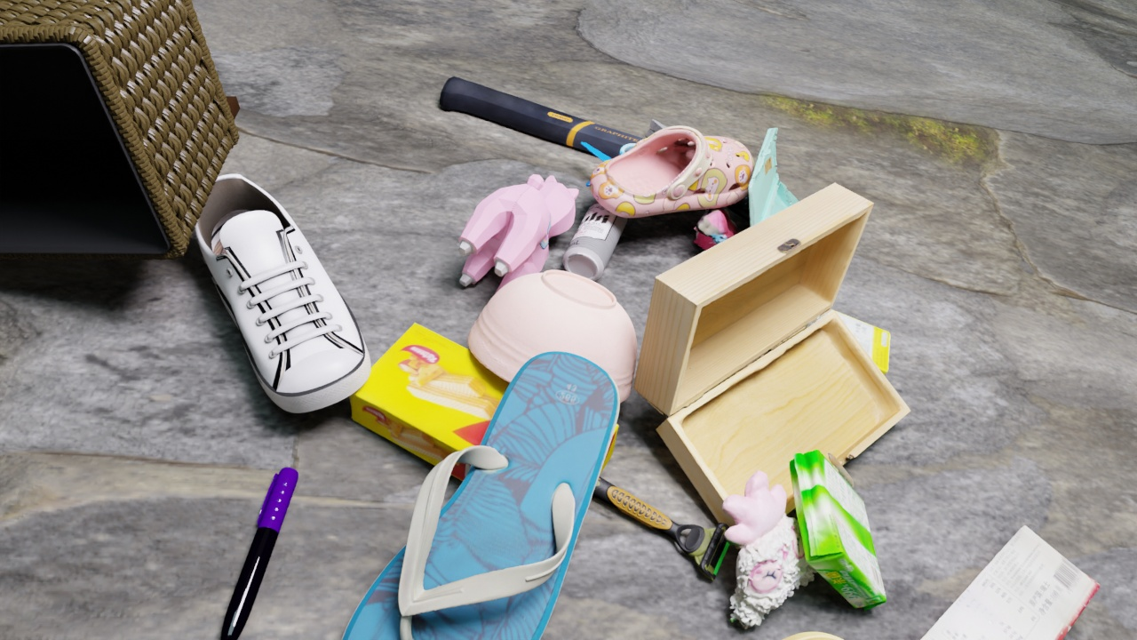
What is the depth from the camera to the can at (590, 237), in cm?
85.2
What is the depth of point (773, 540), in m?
0.608
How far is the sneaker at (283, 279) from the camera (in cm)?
66.2
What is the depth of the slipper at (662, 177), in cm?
85.5
